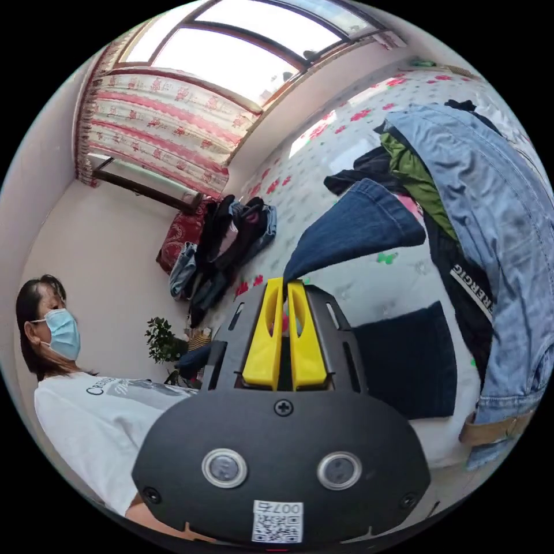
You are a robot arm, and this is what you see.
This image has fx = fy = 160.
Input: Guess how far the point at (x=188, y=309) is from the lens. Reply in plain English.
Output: The point at (x=188, y=309) sits 1509 millimetres from the camera.
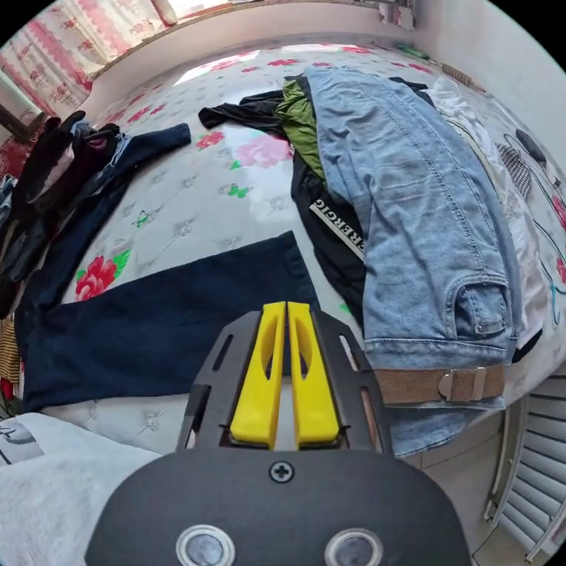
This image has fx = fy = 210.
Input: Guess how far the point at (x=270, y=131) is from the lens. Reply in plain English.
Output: The point at (x=270, y=131) sits 418 millimetres from the camera.
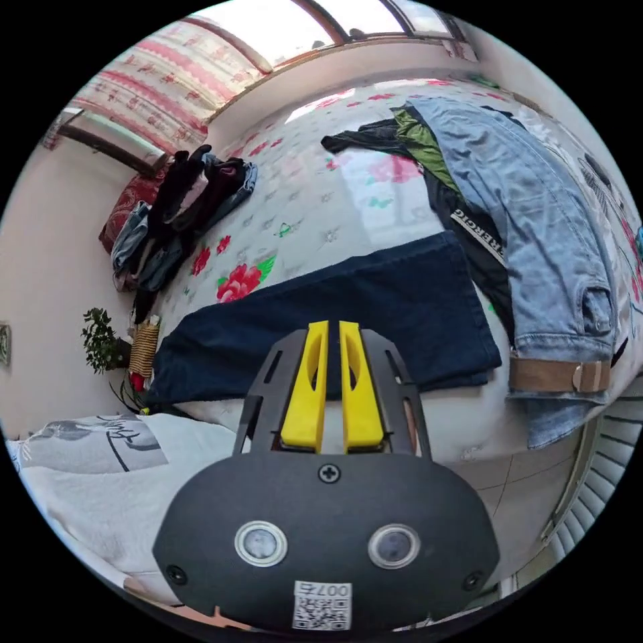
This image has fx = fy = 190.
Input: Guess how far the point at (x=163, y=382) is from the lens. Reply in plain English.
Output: The point at (x=163, y=382) sits 463 millimetres from the camera.
